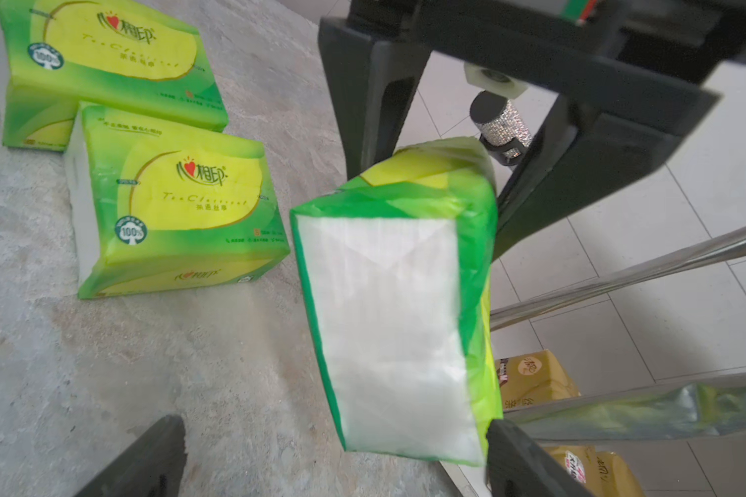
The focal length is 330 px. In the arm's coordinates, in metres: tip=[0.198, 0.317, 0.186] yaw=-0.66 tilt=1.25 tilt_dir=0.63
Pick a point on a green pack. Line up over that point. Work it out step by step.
Green pack: pixel (78, 45)
Spot straight below the gripper: (145, 478)
Error right in the image ≈ -0.136 m
Error up in the image ≈ 0.202 m
Image right, in the arm's axes = (cos(yaw), sin(yaw)) = (cos(-0.66), sin(-0.66)) = (0.790, -0.613)
Image up, in the arm's axes = (-sin(yaw), cos(yaw)) = (0.613, 0.790)
Move = error right × image right + error up × image up = -0.136 × (0.790, -0.613) + 0.202 × (0.613, 0.790) = (0.016, 0.243) m
New position = tip + move = (0.198, 0.317) + (0.016, 0.243) = (0.214, 0.560) m
Length of the move = √(0.016² + 0.243²) = 0.244 m
Already lined up (within 0.02 m)? 0.244 ≥ 0.02, so no
